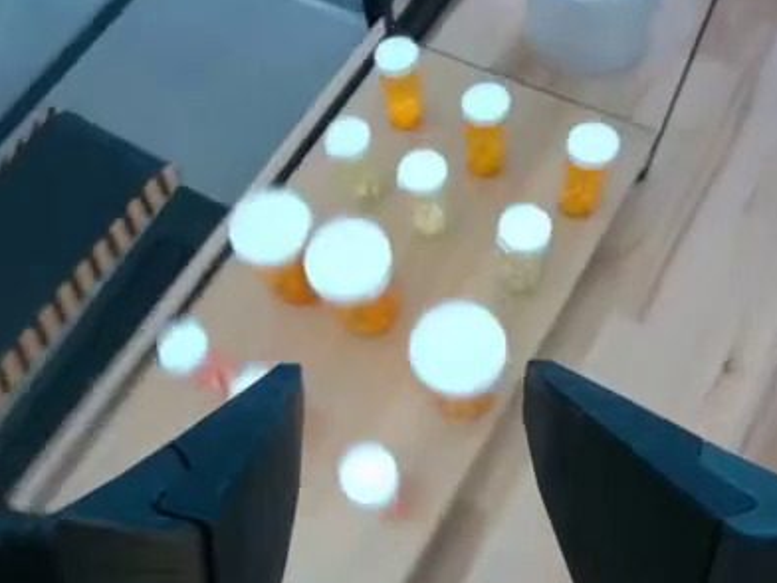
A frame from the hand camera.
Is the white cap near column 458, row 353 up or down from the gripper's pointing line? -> down
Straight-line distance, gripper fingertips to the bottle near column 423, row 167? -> 0.25 m
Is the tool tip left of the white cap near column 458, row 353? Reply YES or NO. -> YES
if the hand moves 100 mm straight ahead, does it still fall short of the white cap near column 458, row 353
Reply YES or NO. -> YES
